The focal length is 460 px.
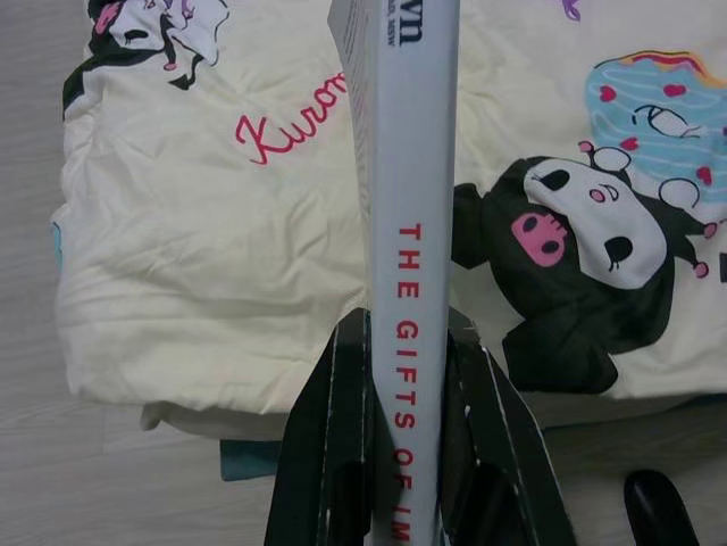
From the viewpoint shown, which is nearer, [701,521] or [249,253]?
[249,253]

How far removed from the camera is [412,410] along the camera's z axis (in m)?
0.075

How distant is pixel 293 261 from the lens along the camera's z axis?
0.323m

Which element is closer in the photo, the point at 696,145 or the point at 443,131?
the point at 443,131

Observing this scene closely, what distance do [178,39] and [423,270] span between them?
1.427 ft

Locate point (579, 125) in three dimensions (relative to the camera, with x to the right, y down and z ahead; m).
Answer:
(0.157, -0.119, 0.345)

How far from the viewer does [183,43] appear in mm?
403

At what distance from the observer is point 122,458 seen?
73.9cm

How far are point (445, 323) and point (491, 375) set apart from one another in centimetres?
1.2

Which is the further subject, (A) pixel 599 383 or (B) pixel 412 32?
(A) pixel 599 383

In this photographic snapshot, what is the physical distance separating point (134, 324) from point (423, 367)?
0.331m

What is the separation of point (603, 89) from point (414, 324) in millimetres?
367

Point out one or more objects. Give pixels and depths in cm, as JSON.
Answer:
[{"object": "grey-spined book", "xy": [403, 228], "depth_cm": 7.0}]

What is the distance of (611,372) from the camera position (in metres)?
0.308

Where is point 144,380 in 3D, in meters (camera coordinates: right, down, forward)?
(-0.165, 0.070, 0.341)

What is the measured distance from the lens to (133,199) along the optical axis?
0.352 meters

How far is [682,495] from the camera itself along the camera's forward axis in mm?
698

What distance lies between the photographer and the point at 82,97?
42.2 centimetres
